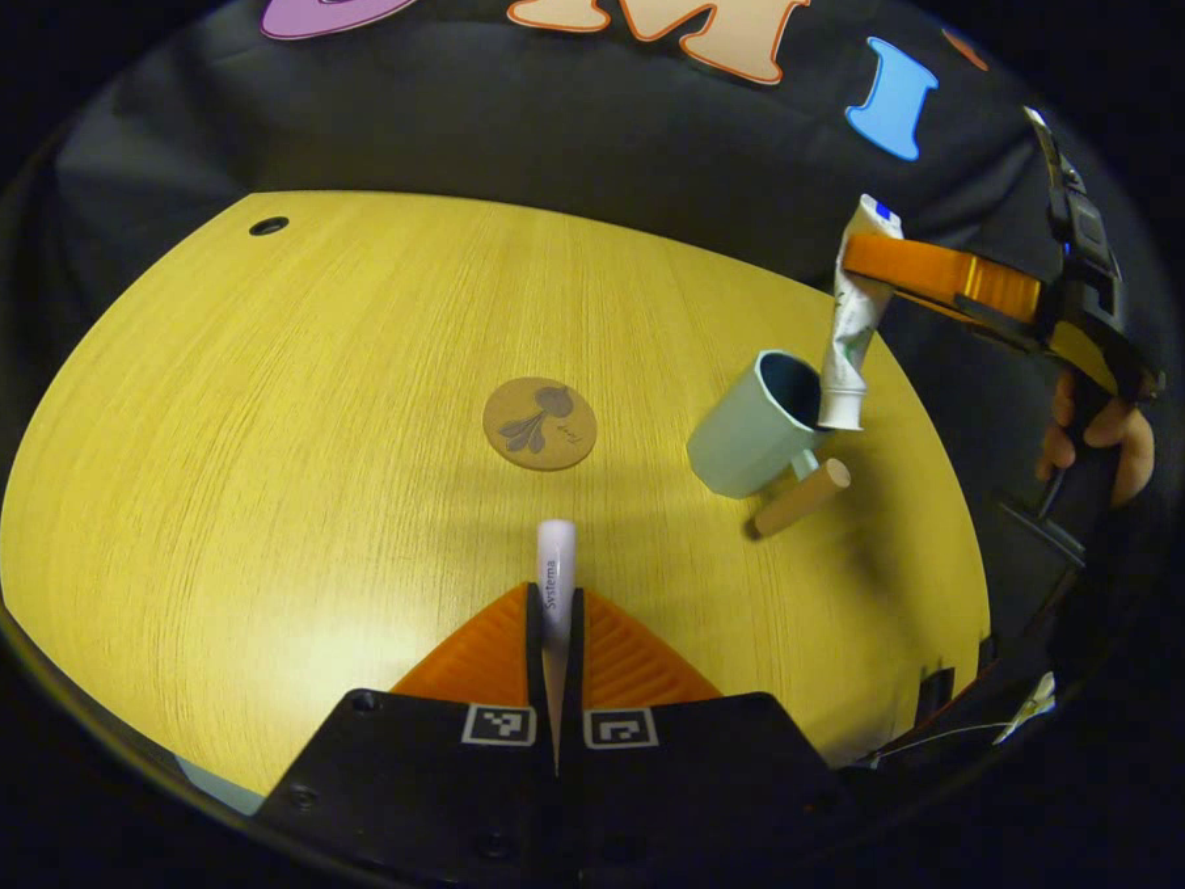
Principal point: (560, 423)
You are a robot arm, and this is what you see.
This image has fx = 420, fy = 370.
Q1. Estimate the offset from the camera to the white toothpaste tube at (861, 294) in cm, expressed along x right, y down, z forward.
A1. (17.8, -8.7, 19.0)

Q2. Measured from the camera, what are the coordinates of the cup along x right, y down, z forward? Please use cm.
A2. (12.7, 0.8, 24.9)

